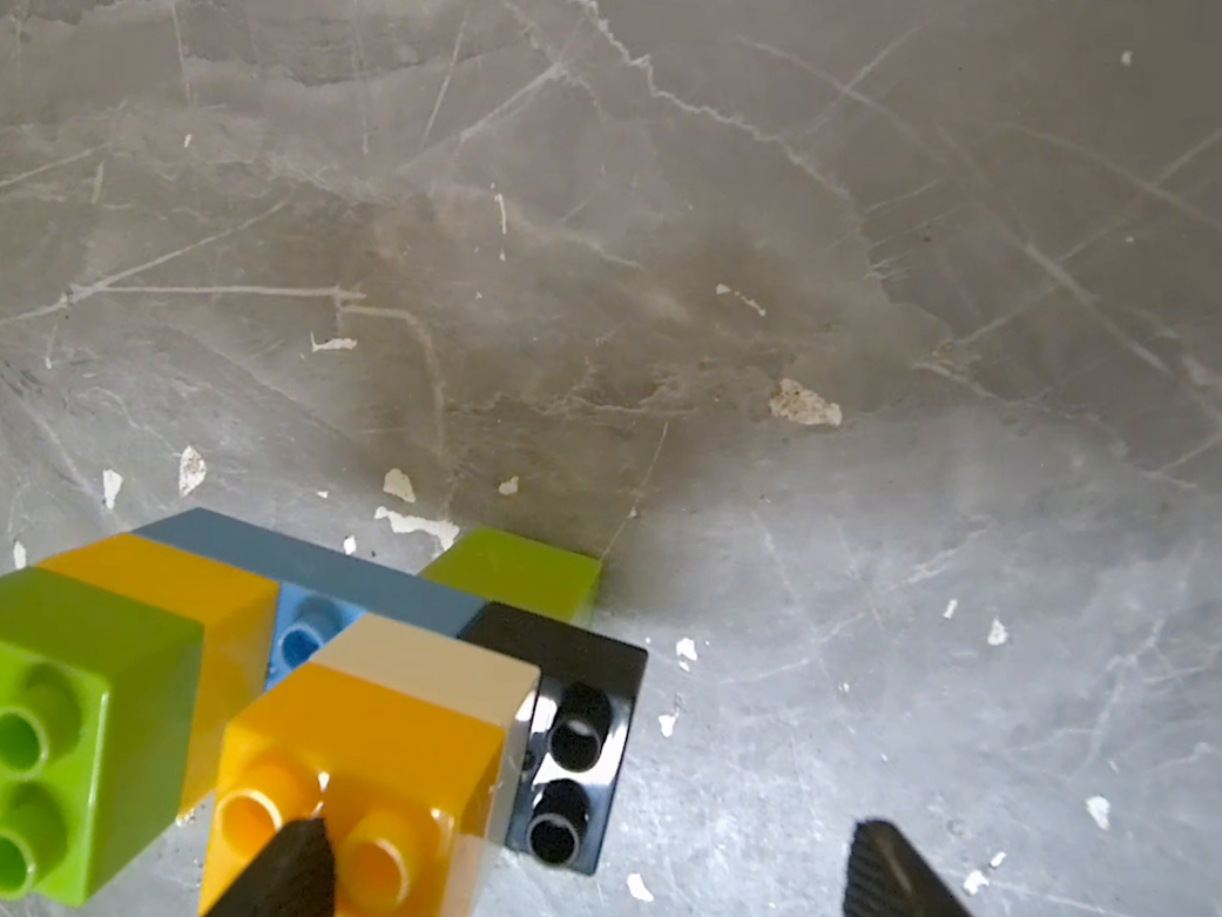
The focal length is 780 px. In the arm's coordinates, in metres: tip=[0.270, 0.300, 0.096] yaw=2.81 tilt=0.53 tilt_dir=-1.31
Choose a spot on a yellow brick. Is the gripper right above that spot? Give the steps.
Yellow brick: at (390, 754)
Going straight down, the gripper lands at: (709, 637)
Gap right in the image ≈ -0.025 m
Gap up in the image ≈ 0.011 m, after correcting for the viewing angle (in raw pixels, the point is below the landing spot)
Image right, in the arm's axes = (cos(yaw), sin(yaw)) = (cos(2.81), sin(2.81)) = (-0.946, 0.326)
Image up, in the arm's axes = (-sin(yaw), cos(yaw)) = (-0.326, -0.946)
Move = gap right * image right + gap up * image up = -0.025 * (-0.946, 0.326) + 0.011 * (-0.326, -0.946) = (0.020, -0.019) m
Goal = tip + move = (0.270, 0.300) + (0.020, -0.019) = (0.290, 0.281) m
Distance to move = sqrt(0.020^2 + (-0.019)^2) = 0.028 m
Lined up (within 0.02 m)? 0.028 >= 0.02, so no
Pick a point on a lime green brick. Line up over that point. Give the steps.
Lime green brick: at (8, 740)
Going straight down, the gripper lands at: (709, 637)
Gap right in the image ≈ -0.077 m
Gap up in the image ≈ 0.009 m, after correcting for the viewing angle (in raw pixels, the point is below the landing spot)
Image right, in the arm's axes = (cos(yaw), sin(yaw)) = (cos(2.81), sin(2.81)) = (-0.946, 0.326)
Image up, in the arm's axes = (-sin(yaw), cos(yaw)) = (-0.326, -0.946)
Move = gap right * image right + gap up * image up = -0.077 * (-0.946, 0.326) + 0.009 * (-0.326, -0.946) = (0.070, -0.034) m
Goal = tip + move = (0.270, 0.300) + (0.070, -0.034) = (0.340, 0.266) m
Distance to move = sqrt(0.070^2 + (-0.034)^2) = 0.078 m
Lined up before moving (within 0.02 m)? 0.078 >= 0.02, so no
